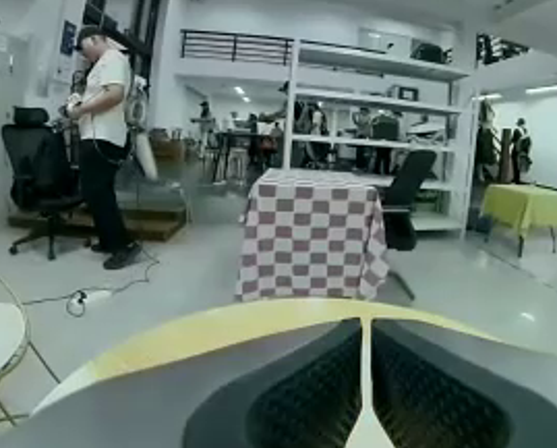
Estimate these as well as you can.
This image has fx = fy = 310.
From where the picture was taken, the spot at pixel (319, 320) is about 0.48 m away.
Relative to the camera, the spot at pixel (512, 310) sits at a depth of 1.71 m.
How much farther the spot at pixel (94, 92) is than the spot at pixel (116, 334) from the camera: 0.43 m.
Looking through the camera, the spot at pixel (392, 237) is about 1.82 m away.
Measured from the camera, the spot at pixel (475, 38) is 2.96 m away.
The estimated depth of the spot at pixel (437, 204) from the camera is 3.59 m.
